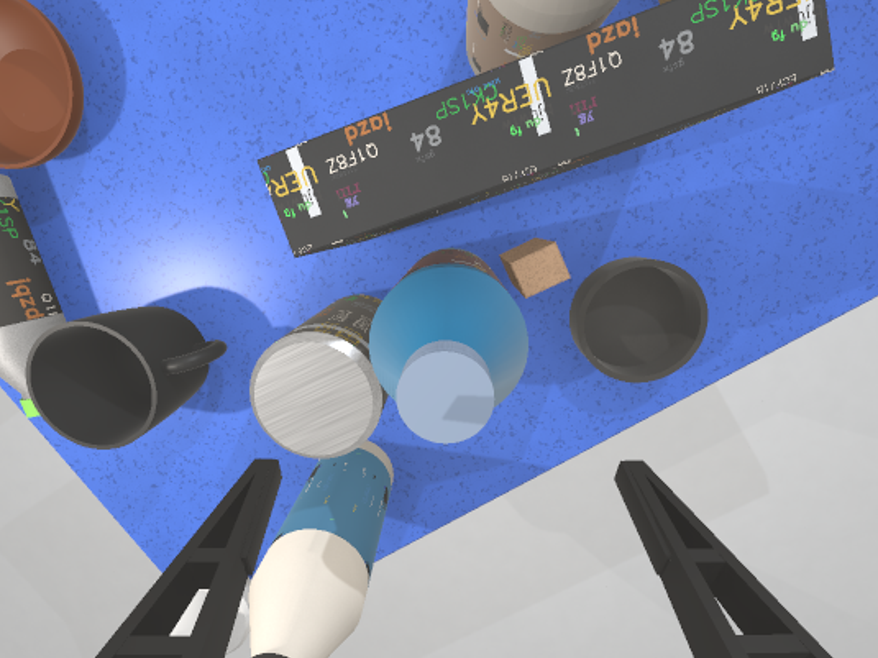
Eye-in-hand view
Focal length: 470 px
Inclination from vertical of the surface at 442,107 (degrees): 90
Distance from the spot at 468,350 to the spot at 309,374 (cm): 10
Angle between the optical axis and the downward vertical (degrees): 13
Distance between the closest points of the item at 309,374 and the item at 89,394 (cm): 5
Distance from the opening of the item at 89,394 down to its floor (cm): 7
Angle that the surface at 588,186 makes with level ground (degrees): 0
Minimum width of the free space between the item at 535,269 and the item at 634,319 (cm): 3
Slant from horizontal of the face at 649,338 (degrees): 0
